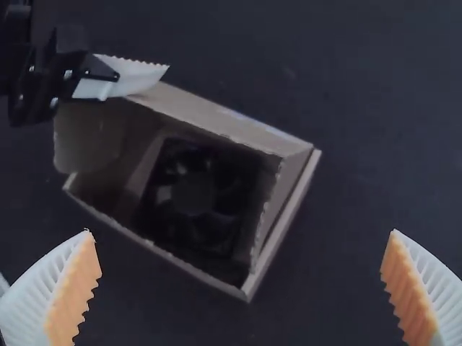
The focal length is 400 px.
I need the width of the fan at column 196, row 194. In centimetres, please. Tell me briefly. Looks like 9.7 cm.
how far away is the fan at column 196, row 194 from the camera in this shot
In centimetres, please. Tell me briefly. I'd say 36.8 cm.
